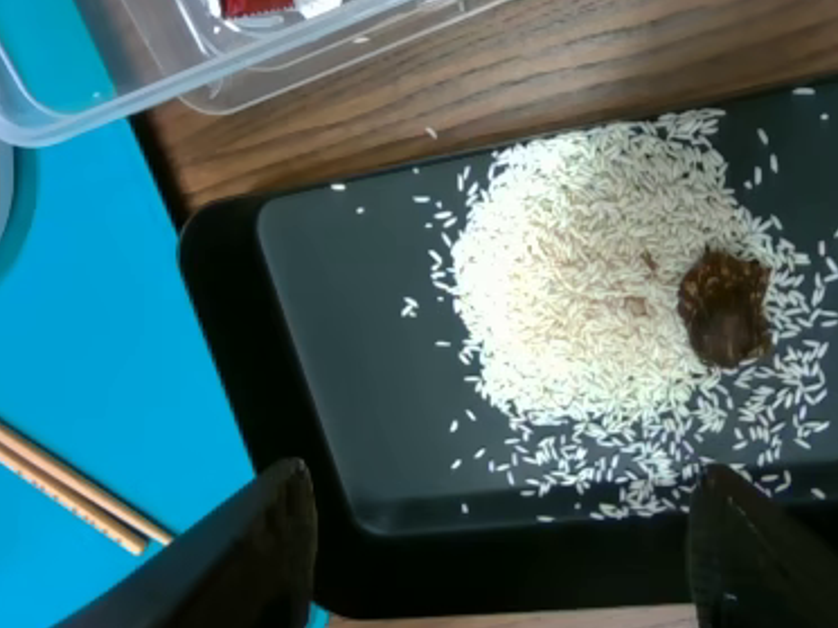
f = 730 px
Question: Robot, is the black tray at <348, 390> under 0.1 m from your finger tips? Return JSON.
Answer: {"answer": false}

